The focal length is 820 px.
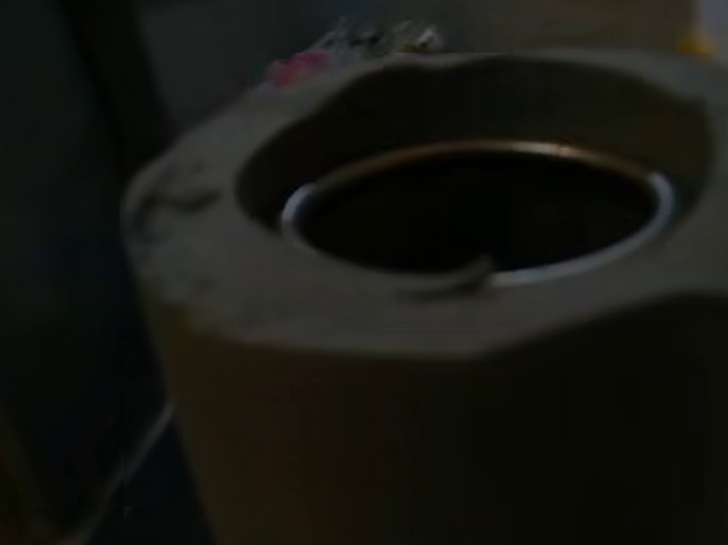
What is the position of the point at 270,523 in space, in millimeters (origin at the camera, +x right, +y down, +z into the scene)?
(-7, 20, 64)

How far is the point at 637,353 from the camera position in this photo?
55mm

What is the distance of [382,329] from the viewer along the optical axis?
0.184 ft

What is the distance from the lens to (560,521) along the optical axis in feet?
0.195

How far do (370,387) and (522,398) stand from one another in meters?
0.010

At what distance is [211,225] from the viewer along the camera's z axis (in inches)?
2.74

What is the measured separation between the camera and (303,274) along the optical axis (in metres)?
0.062

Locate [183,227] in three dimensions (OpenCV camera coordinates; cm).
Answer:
(-1.5, -0.4, 7.0)

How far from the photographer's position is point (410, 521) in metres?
0.060

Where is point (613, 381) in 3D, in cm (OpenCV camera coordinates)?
(1.7, 0.8, 5.6)

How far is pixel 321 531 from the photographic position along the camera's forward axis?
0.062 m

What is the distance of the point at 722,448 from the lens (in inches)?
2.37

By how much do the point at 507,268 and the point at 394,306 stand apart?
0.036 meters

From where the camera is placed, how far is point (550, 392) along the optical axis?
0.055m

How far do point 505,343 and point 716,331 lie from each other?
0.050 feet

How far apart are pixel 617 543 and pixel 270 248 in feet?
0.115

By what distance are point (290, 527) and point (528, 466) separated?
0.064ft
